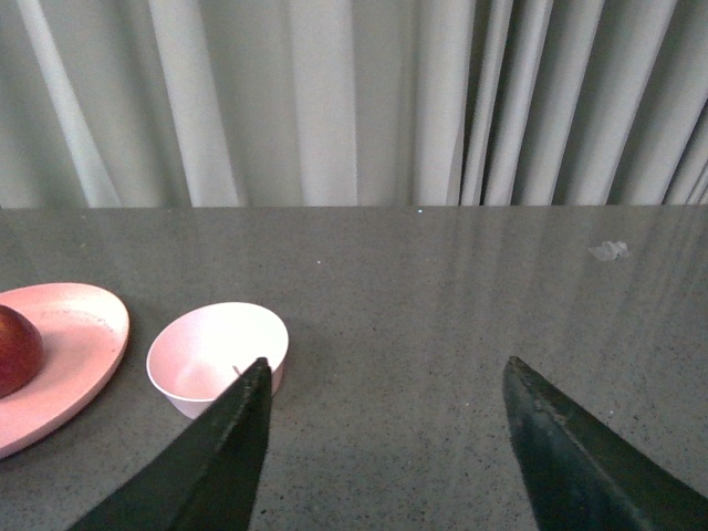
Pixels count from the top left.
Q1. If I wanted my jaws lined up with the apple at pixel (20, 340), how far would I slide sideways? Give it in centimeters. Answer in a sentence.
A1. I need to move sideways to line up with the apple at pixel (20, 340), and the move is 30.3 centimeters left.

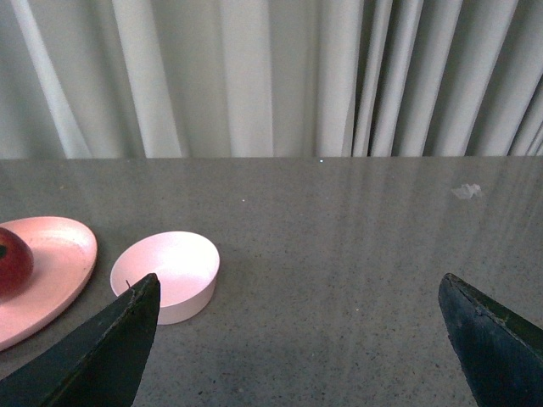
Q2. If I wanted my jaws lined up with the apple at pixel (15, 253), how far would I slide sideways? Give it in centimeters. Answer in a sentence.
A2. I need to move sideways to line up with the apple at pixel (15, 253), and the move is 30.6 centimeters left.

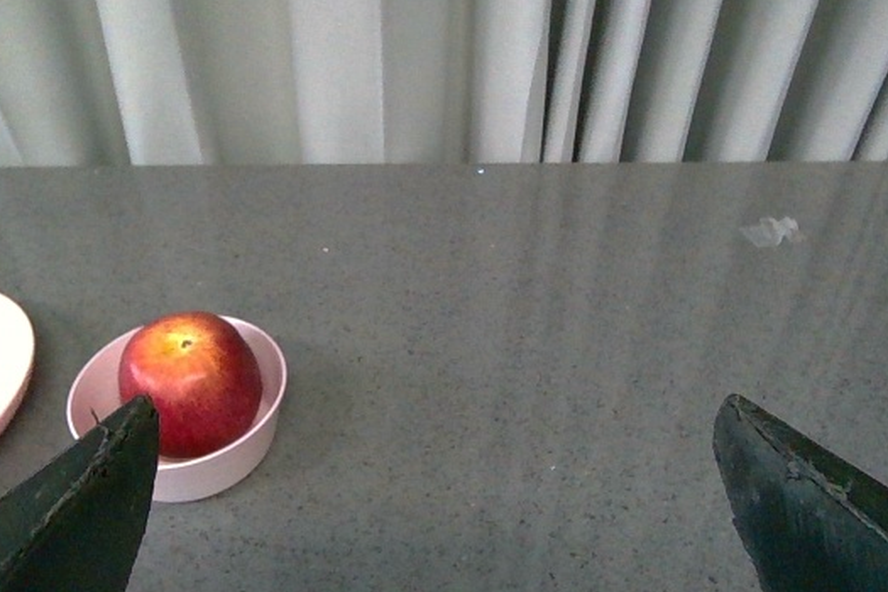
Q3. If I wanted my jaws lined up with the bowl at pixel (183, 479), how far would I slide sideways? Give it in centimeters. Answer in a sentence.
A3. I need to move sideways to line up with the bowl at pixel (183, 479), and the move is 11.0 centimeters left.

